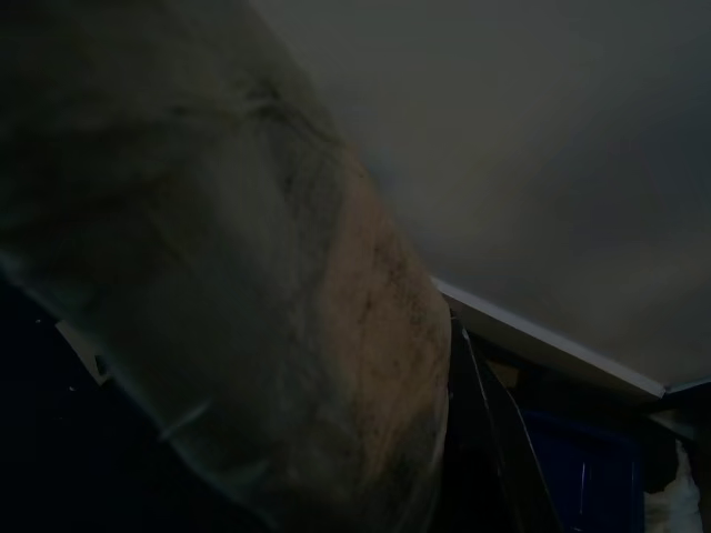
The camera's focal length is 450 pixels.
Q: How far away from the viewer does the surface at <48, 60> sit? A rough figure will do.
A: It's 6 cm away.
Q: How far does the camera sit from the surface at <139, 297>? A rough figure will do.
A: Looks like 6 cm.
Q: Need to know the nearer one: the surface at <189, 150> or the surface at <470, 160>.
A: the surface at <189, 150>
